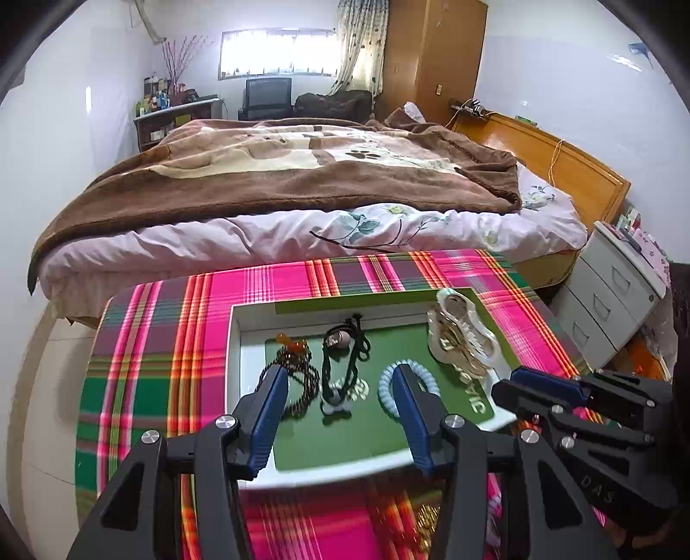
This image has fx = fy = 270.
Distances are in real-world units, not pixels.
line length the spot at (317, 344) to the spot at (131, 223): 47.3 cm
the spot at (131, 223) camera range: 39.0 cm
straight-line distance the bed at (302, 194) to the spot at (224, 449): 57.7 cm
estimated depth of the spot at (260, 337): 23.0 cm
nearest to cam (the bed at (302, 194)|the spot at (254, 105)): The bed at (302, 194)
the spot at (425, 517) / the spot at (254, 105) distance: 267.7 cm
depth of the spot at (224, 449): 6.3 cm
